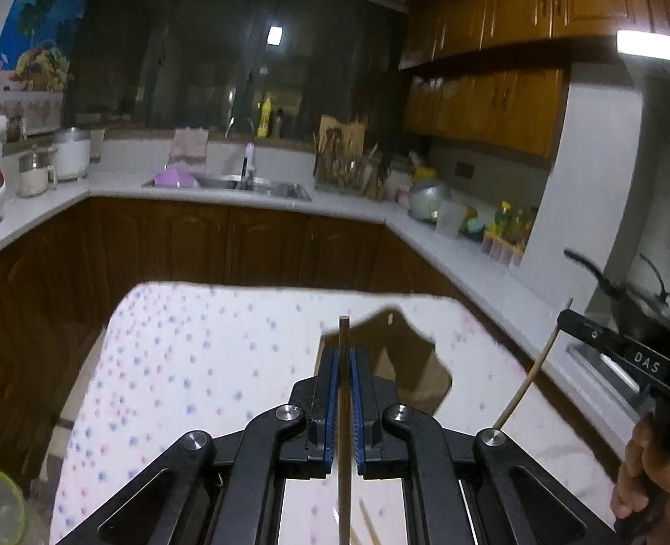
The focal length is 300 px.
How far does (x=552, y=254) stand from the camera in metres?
0.831

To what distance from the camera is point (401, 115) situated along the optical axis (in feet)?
6.139

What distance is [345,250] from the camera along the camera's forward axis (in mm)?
1434

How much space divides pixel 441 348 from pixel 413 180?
138.8cm

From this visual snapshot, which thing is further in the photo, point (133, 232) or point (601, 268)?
point (133, 232)

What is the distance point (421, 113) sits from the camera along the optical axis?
1.603 meters

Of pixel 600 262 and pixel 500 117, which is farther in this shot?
pixel 500 117

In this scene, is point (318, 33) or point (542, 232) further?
point (318, 33)

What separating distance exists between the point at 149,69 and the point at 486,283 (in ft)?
7.232

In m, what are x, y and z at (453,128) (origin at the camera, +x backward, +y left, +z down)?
(-1.308, -0.587, -0.718)

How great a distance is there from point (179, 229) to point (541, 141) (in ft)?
4.857

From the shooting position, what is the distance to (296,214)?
1.308 metres

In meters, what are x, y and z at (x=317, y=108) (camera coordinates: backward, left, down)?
(-1.737, 0.113, -1.041)

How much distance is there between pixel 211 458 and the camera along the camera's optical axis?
0.202 feet

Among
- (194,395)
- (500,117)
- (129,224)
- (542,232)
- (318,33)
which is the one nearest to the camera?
(194,395)

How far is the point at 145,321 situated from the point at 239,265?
2.928 ft

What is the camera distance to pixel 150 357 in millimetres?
394

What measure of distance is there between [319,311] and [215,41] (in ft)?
6.196

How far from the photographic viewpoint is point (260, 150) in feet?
5.329

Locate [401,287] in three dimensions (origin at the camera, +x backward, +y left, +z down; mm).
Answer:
(-1210, -270, 58)

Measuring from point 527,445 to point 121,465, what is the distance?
0.577 metres

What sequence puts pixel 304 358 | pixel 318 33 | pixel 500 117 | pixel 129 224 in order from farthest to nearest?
pixel 318 33 > pixel 129 224 > pixel 500 117 > pixel 304 358

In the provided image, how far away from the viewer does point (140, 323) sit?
0.455m
